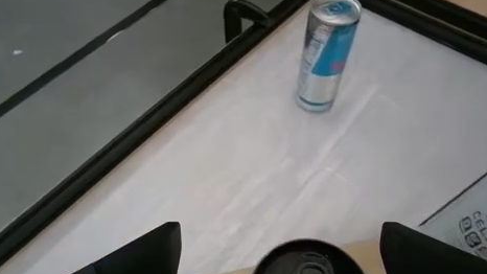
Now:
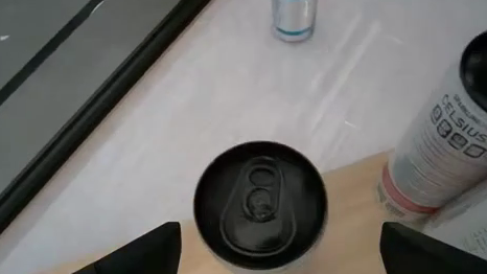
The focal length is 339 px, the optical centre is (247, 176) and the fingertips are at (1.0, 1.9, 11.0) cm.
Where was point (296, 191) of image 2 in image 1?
out of view
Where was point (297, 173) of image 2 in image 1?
out of view
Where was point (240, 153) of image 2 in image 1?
[292, 245]
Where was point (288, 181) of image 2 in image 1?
out of view
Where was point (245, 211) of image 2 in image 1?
out of view
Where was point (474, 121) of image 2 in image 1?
out of view
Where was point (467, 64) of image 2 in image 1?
out of view
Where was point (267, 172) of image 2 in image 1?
[318, 270]
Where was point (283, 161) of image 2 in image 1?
[333, 260]
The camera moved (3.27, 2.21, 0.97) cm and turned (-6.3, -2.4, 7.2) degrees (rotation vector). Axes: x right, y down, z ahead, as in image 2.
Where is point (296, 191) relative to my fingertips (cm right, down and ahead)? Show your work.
In image 1: out of view, so can't triangulate
Depth ≈ 13.7 cm
Right of the camera = (x − centre x) × depth ÷ focal length = (296 − 247) × 13.7 ÷ 339 = 2.0 cm
Down from the camera = (y − centre y) × depth ÷ focal length = (191 − 176) × 13.7 ÷ 339 = 0.6 cm
From the fingertips = (right, down, depth) − fingertips = (2.0, 0.6, 13.7) − (1.0, 1.9, 11.0) = (1.0, -1.3, 2.7) cm
Would the fingertips close on that exact spot? no
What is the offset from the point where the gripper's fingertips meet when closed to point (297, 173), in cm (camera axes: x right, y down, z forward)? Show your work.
In image 1: out of view, so can't triangulate
Depth ≈ 13.9 cm
Right of the camera = (x − centre x) × depth ÷ focal length = (297 − 247) × 13.9 ÷ 339 = 2.1 cm
Down from the camera = (y − centre y) × depth ÷ focal length = (173 − 176) × 13.9 ÷ 339 = -0.1 cm
From the fingertips = (right, down, depth) − fingertips = (2.1, -0.1, 13.9) − (1.0, 1.9, 11.0) = (1.1, -2.0, 2.9) cm
Would the fingertips close on that exact spot? no
